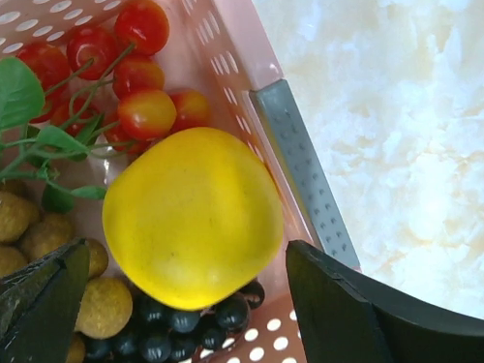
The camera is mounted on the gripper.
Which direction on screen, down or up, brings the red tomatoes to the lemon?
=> down
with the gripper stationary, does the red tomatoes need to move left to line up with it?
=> no
